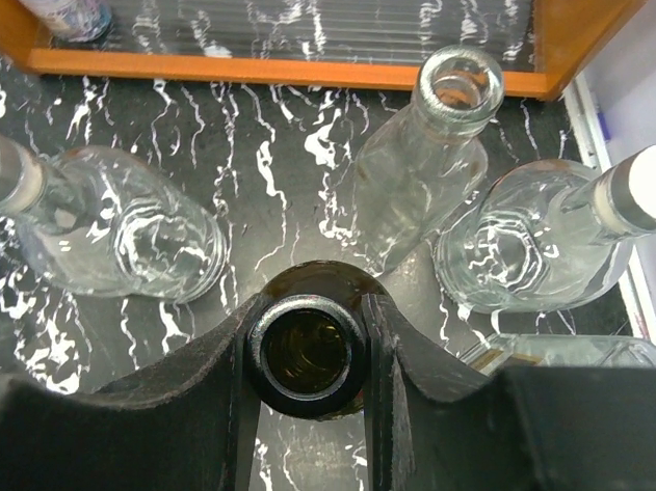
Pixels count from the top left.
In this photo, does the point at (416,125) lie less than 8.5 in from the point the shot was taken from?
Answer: Yes
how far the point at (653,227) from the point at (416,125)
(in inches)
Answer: 4.0 in
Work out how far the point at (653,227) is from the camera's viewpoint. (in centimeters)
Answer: 17.1 cm
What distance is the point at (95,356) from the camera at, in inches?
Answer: 15.4 in
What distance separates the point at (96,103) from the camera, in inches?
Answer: 17.0 in
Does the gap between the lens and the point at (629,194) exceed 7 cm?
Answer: Yes
